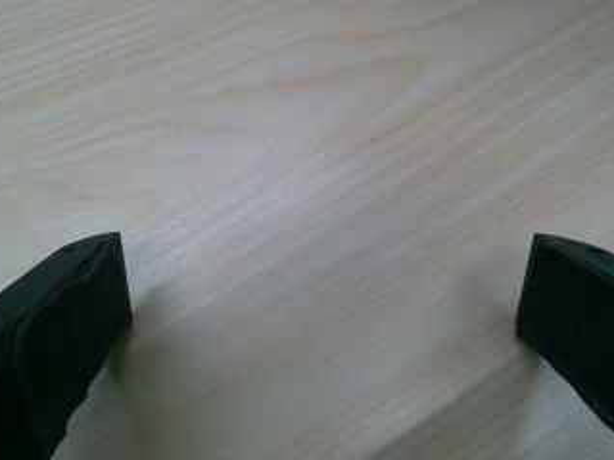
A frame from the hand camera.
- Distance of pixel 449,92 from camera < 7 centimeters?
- no
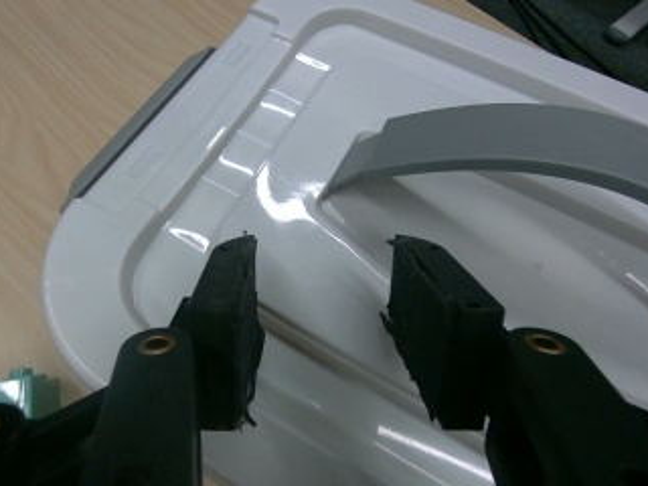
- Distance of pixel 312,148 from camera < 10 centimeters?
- no
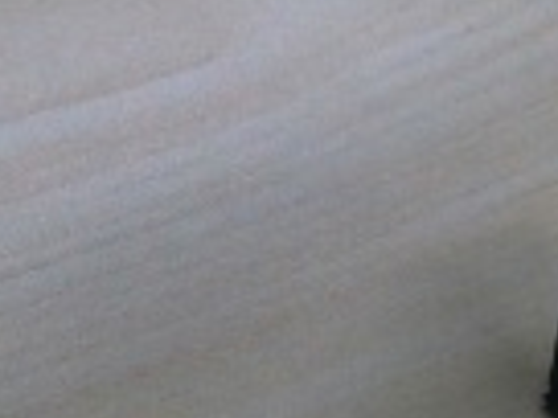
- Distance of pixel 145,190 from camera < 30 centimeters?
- yes
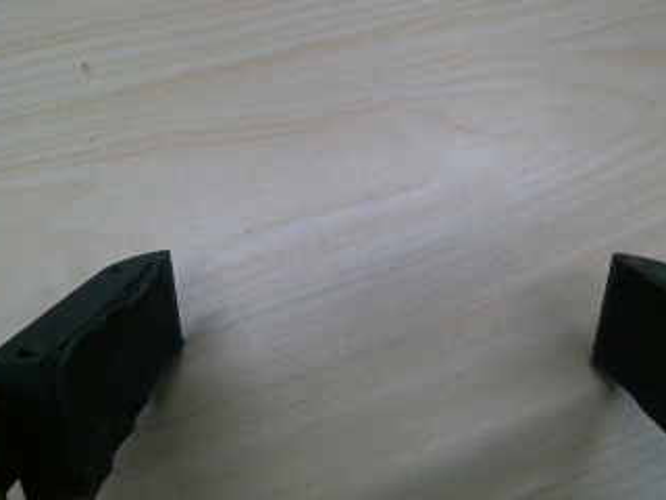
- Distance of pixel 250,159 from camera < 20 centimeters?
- yes
